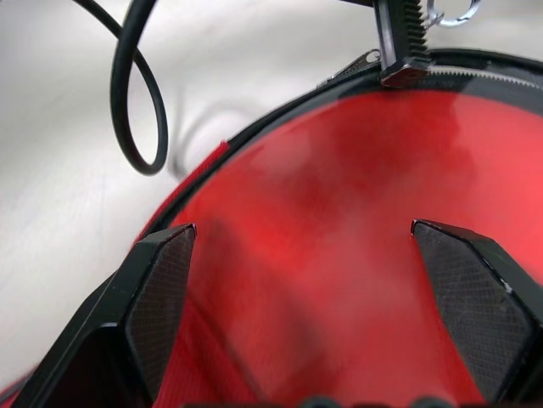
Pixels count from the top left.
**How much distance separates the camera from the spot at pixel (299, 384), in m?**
I'd estimate 0.089 meters.

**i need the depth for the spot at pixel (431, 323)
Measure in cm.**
Roughly 9.1 centimeters.

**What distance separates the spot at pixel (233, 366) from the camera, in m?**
The spot at pixel (233, 366) sits about 0.094 meters away.

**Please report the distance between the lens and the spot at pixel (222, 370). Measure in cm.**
9.3 centimeters, roughly.

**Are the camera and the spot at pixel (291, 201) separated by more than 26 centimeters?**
No

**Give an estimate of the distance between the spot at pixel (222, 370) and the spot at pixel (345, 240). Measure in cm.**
Roughly 5.4 centimeters.

